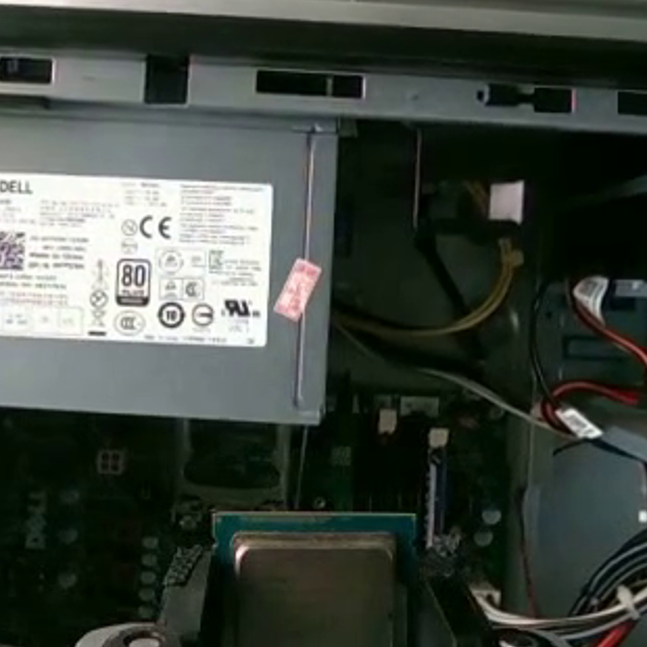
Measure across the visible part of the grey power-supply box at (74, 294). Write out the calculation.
True span ≈ 7.8 cm
Opposite edges: (68, 410), (85, 112)
Span in the image = √((85 - 68)² + (410 - 112)²) = 298 px
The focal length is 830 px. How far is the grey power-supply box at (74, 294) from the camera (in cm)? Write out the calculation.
Distance from the camera = focal length × true span / span in the image = 830 × 7.8 / 298 = 21.7 cm
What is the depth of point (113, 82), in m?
0.208
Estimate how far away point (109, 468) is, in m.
0.352
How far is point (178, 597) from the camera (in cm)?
13.2
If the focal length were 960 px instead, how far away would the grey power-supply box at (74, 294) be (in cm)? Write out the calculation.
Distance from the camera = focal length × true span / span in the image = 960 × 7.8 / 298 = 25.1 cm
